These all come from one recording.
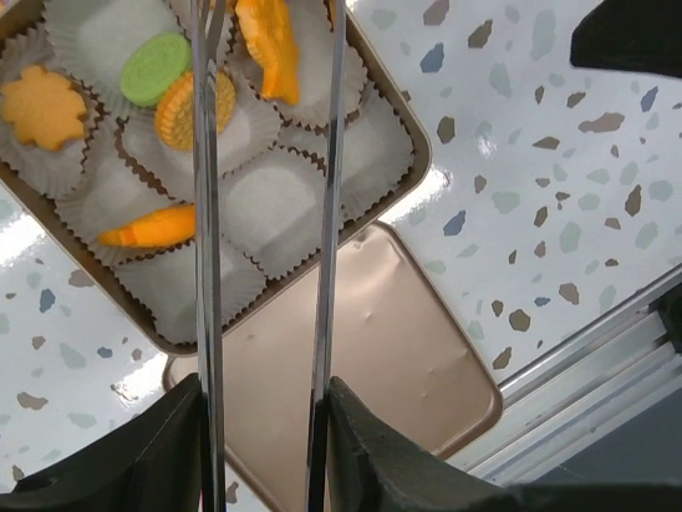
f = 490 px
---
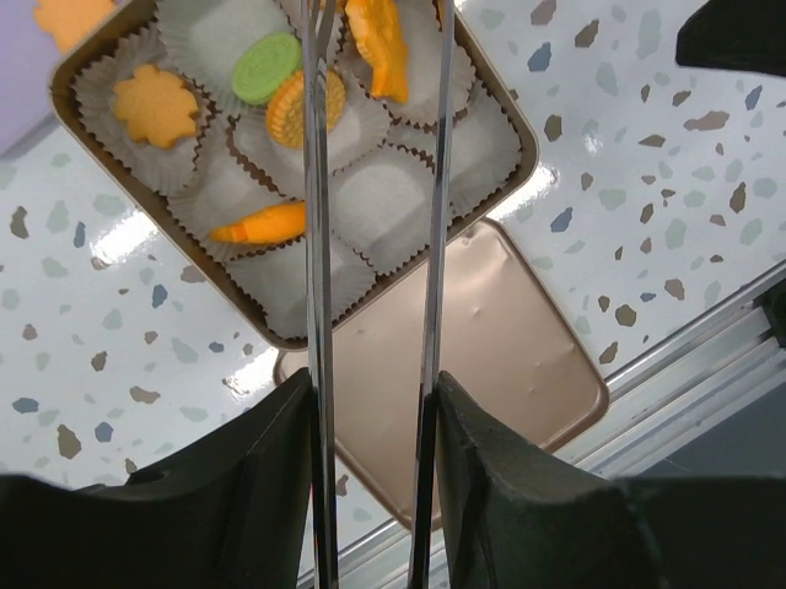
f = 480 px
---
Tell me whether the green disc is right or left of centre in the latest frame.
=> left
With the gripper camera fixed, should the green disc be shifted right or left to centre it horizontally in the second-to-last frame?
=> right
